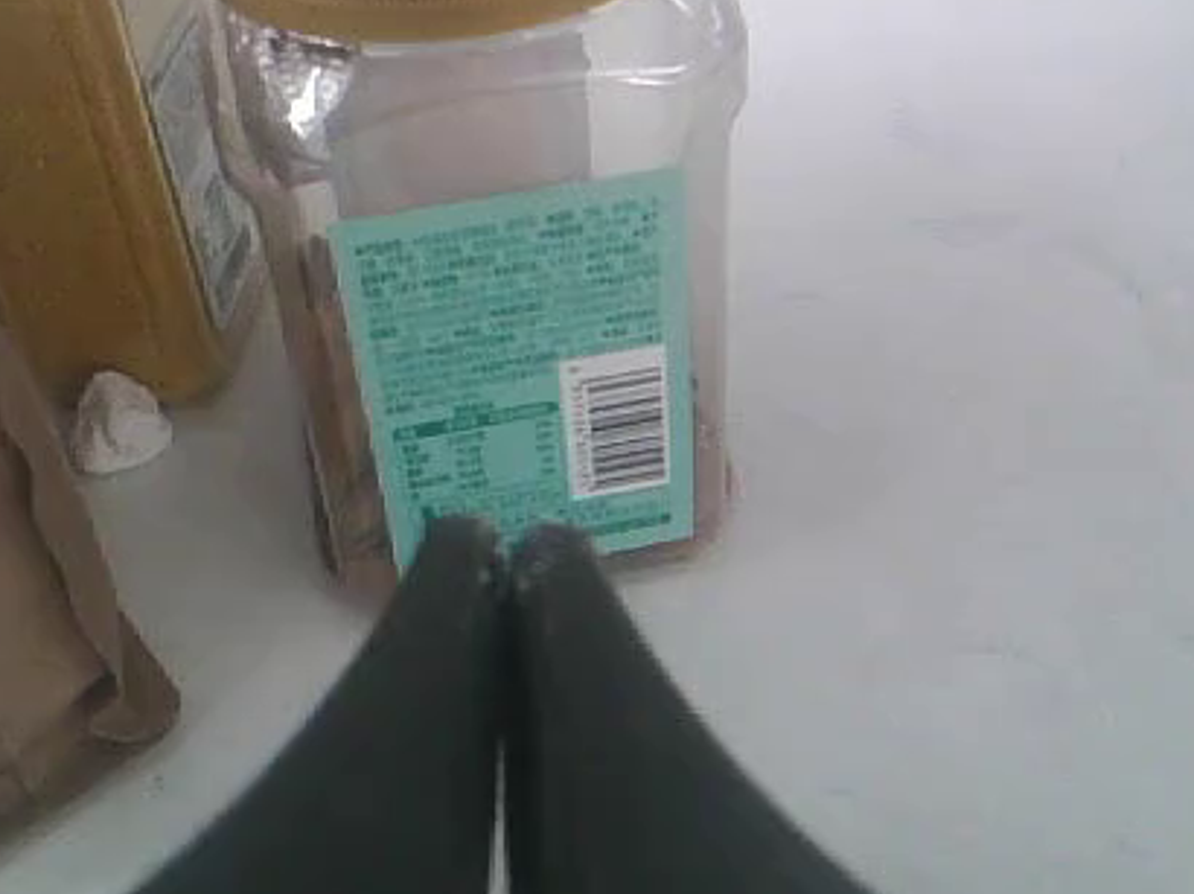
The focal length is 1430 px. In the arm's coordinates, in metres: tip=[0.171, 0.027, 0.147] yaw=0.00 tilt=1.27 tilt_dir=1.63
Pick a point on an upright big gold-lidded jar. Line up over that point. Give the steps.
Upright big gold-lidded jar: pixel (473, 109)
Spot straight below the gripper: below the picture
Gap right in the picture ≈ -0.010 m
Gap up in the picture ≈ 0.129 m
Picture right, in the arm's axes = (cos(yaw), sin(yaw)) = (cos(0.00), sin(0.00)) = (1.000, 0.000)
Picture up, in the arm's axes = (-sin(yaw), cos(yaw)) = (0.000, 1.000)
Move = gap right * picture right + gap up * picture up = -0.010 * (1.000, 0.000) + 0.129 * (0.000, 1.000) = (-0.010, 0.129) m
New position = tip + move = (0.171, 0.027) + (-0.010, 0.129) = (0.161, 0.156) m
Distance to move = sqrt((-0.010)^2 + 0.129^2) = 0.129 m
Lined up before moving (within 0.02 m)? 0.129 >= 0.02, so no
